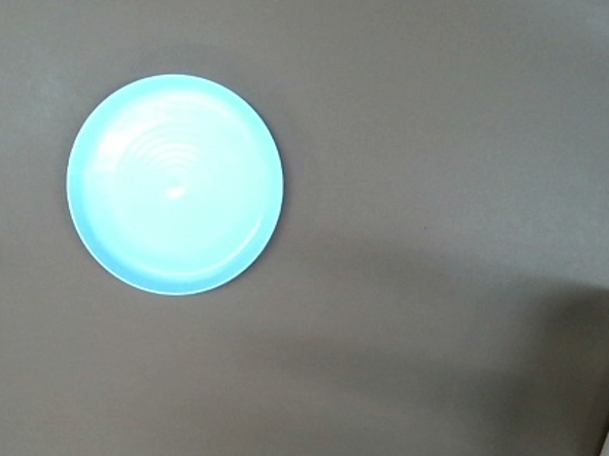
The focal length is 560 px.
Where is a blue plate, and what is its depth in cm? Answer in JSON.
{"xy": [175, 184], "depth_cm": 48.4}
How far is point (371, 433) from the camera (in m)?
0.519
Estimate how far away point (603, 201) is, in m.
0.470
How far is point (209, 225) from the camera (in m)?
0.488
